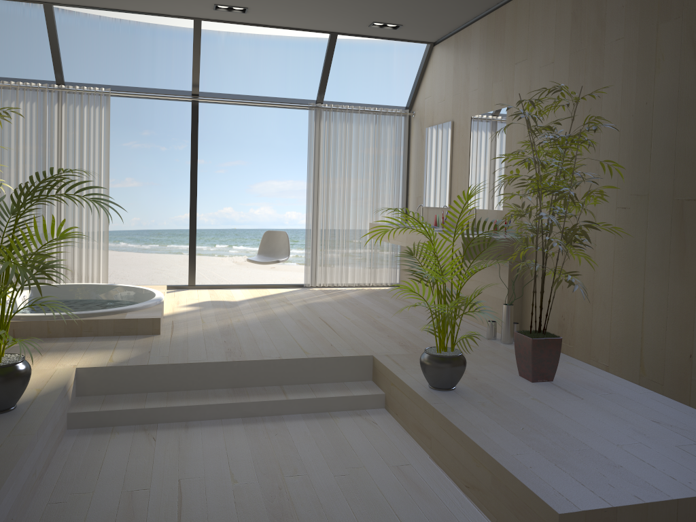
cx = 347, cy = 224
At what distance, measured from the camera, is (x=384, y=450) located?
313cm

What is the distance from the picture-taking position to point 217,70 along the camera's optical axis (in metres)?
16.5

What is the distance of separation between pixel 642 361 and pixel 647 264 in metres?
0.57

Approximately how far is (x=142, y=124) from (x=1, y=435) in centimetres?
1446

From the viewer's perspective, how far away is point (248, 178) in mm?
16831

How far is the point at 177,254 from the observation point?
16.5 m

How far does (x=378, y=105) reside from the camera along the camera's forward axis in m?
7.10

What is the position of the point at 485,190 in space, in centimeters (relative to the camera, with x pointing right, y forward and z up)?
(123, 537, 31)

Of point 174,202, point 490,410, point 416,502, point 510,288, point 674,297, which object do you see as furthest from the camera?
point 174,202

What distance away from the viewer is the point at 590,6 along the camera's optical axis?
401 centimetres

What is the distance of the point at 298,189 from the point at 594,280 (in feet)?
44.3

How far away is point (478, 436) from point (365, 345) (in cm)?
167

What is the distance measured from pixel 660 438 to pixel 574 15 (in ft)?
9.26

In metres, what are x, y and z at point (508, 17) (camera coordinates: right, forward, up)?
(1.34, 5.02, 1.73)

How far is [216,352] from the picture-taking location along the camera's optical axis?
13.1ft

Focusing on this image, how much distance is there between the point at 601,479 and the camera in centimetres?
229

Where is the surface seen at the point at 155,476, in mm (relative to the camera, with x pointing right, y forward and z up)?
(-887, 2779, -1160)

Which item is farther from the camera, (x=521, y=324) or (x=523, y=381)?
(x=521, y=324)

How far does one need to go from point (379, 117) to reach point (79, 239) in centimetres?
351

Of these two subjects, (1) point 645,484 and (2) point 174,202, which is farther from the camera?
(2) point 174,202

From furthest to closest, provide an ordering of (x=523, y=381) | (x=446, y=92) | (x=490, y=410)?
(x=446, y=92), (x=523, y=381), (x=490, y=410)

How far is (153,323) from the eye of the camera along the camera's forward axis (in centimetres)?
442

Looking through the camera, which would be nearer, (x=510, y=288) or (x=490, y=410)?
(x=490, y=410)
